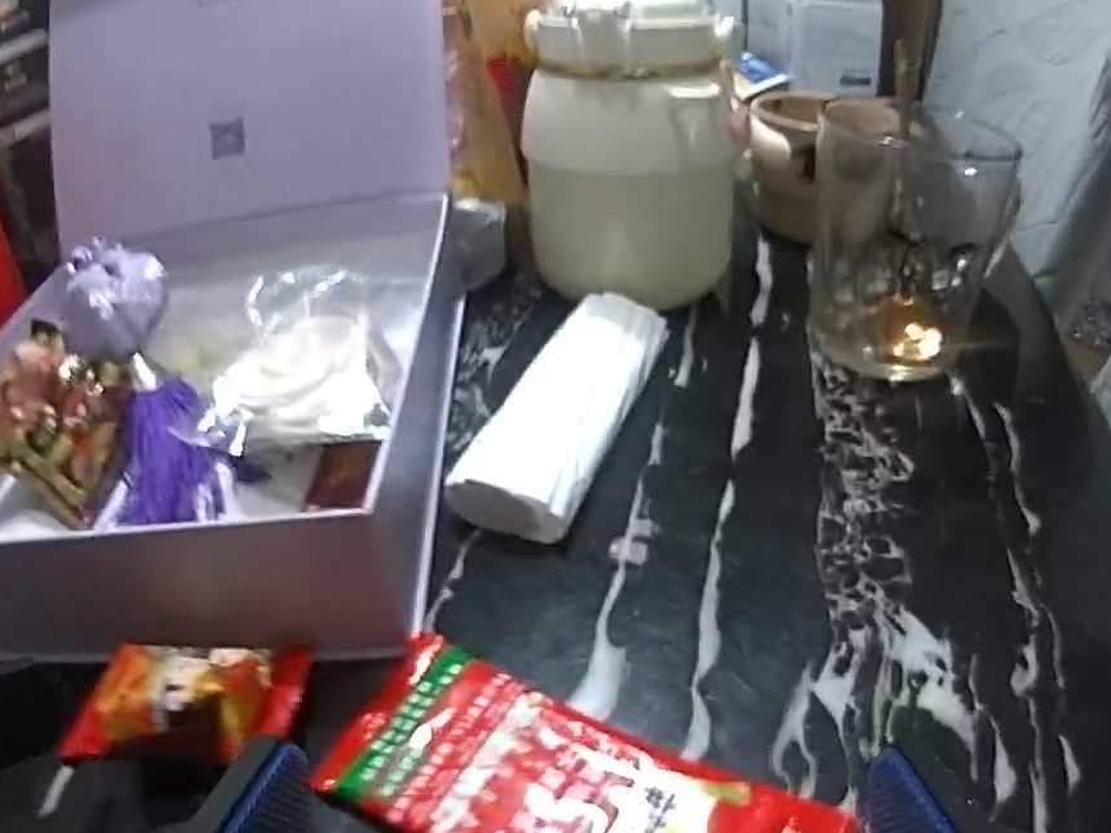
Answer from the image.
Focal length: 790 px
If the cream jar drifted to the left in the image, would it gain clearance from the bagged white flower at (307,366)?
no
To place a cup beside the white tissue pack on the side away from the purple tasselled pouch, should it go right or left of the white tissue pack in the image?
right
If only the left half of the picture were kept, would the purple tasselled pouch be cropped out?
no
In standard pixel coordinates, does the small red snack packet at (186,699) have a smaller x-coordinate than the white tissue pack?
yes
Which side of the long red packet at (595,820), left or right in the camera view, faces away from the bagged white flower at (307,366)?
right
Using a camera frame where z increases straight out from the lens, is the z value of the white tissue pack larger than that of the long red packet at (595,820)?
yes
